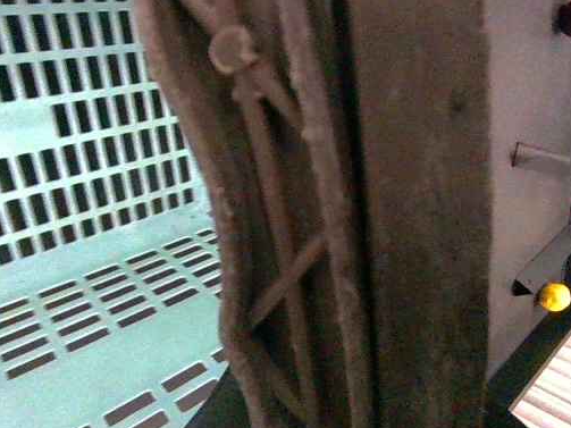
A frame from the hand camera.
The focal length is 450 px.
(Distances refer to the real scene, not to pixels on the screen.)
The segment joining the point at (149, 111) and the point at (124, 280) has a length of 12.0cm.
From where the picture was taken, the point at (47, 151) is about 29.0cm away.
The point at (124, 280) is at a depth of 30.0cm.
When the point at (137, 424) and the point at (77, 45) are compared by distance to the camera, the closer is the point at (137, 424).
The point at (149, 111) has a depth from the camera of 32.2cm.
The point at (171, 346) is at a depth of 25.3cm.
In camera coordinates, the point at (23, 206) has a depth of 28.8cm.
